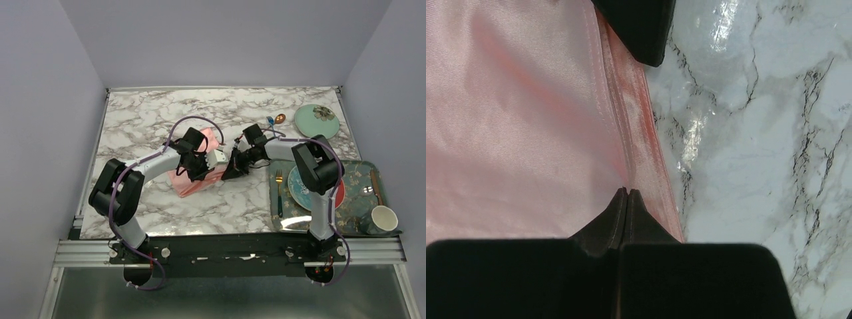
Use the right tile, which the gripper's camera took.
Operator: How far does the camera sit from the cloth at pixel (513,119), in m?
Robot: Close to 0.154 m.
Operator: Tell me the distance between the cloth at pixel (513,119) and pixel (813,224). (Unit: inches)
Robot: I get 8.5 in.
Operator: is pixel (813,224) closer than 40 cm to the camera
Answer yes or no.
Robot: Yes.
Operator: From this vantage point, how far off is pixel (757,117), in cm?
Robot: Close to 16.0 cm.
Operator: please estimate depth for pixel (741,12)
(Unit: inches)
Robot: I'd estimate 5.5 in.
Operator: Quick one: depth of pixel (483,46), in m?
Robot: I'd say 0.139 m.
